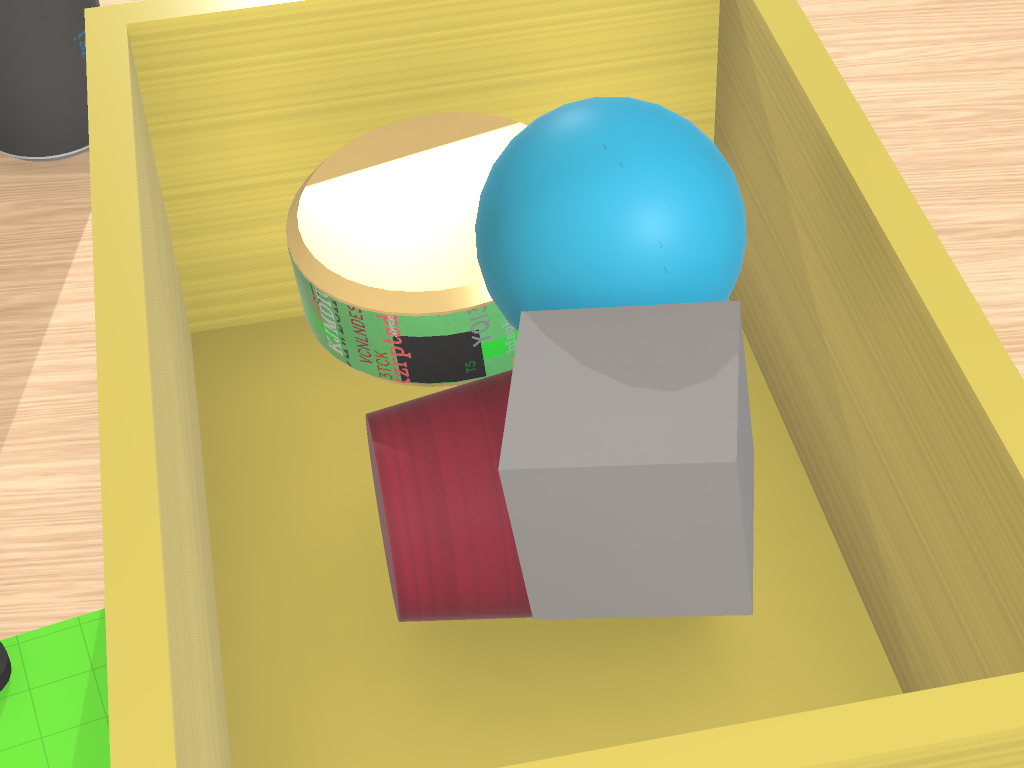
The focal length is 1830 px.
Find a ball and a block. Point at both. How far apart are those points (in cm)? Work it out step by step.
Ball: at (609, 212), depth: about 42.0 cm
Block: at (631, 462), depth: about 38.3 cm
Difference across the image: about 5.6 cm
Depth difference = 42.0 - 38.3 = 3.7 cm
Straight-line distance = sqrt(difference across the image^2 + depth difference^2) = sqrt(5.6^2 + 3.7^2) = 6.7 cm
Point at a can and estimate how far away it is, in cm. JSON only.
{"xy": [403, 252], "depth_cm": 48.8}
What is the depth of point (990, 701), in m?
0.337
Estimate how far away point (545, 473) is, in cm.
38.7
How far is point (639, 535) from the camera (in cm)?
39.8
